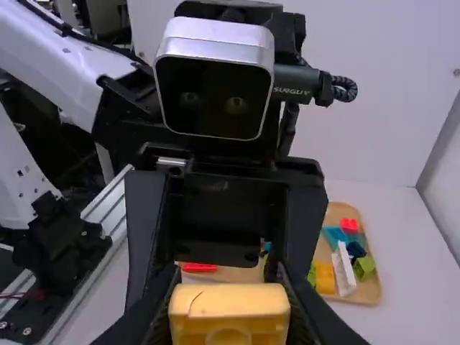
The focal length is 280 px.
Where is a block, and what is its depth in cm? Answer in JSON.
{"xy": [231, 308], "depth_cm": 7.1}
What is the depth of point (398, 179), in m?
0.774
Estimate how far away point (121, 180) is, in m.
0.718
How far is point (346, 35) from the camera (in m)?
0.613
